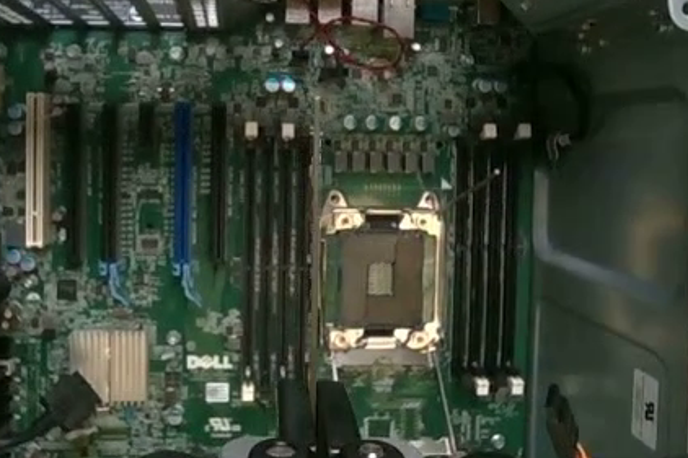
Input: How broad is the CPU socket at (383,251)? Reply in plain English.
Output: The CPU socket at (383,251) measures 7.0 cm across.
Input: How far from the camera would you say the CPU socket at (383,251) is? Reply in plain English.
Output: The CPU socket at (383,251) sits 37.9 cm from the camera.
